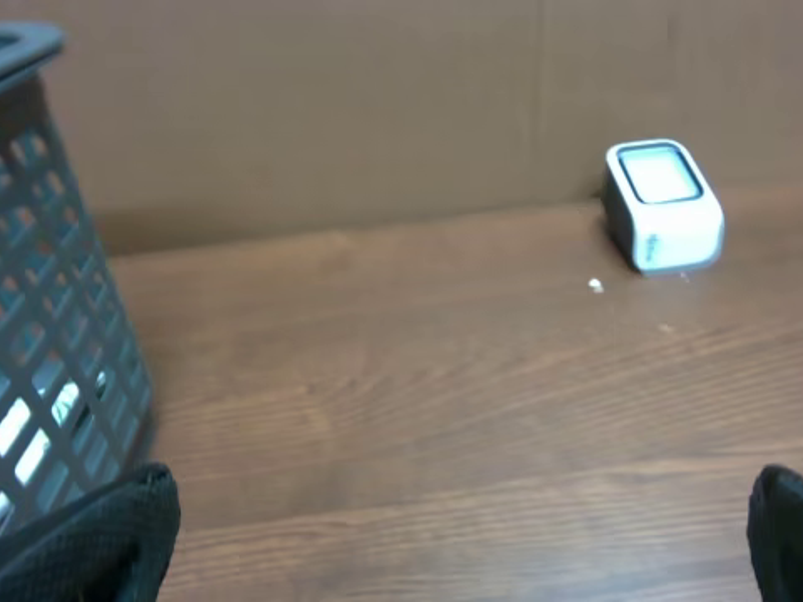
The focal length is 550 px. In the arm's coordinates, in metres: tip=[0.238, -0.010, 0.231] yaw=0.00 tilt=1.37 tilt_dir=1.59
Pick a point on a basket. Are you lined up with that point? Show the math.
Basket: at (35, 392)
Spot straight below the gripper: below the image
Error right in the image: about -0.218 m
Error up in the image: about 0.130 m
Image right, in the arm's axes = (cos(yaw), sin(yaw)) = (cos(0.00), sin(0.00)) = (1.000, 0.000)
Image up, in the arm's axes = (-sin(yaw), cos(yaw)) = (0.000, 1.000)
Move = error right * image right + error up * image up = -0.218 * (1.000, 0.000) + 0.130 * (0.000, 1.000) = (-0.218, 0.130) m
Target = tip + move = (0.238, -0.010) + (-0.218, 0.130) = (0.020, 0.120) m
Distance to move = sqrt((-0.218)^2 + 0.130^2) = 0.254 m
Lined up (within 0.02 m)? 0.254 >= 0.02, so no
